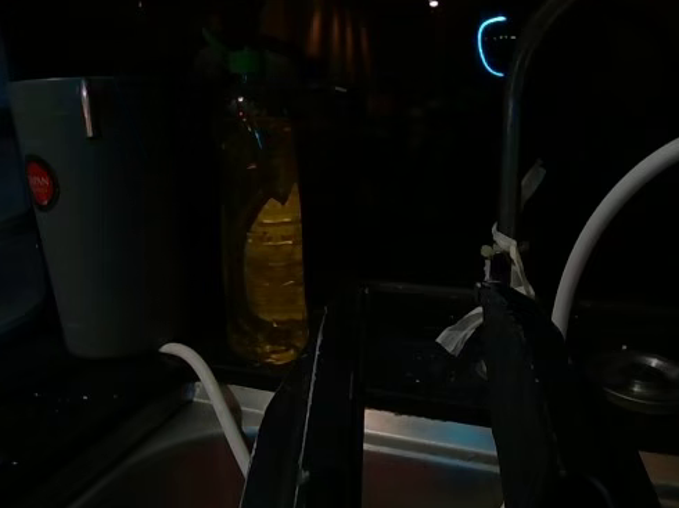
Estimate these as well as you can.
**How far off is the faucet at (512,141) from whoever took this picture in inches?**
14.9

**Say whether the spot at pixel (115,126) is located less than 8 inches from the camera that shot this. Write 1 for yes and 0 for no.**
0

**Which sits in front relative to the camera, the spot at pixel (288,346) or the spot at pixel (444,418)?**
spot at pixel (444,418)

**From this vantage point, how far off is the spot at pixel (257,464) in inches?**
2.8

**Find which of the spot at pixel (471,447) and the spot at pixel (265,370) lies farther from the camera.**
spot at pixel (265,370)

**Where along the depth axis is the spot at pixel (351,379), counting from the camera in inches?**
3.1

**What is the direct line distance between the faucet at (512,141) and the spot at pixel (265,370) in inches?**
11.0

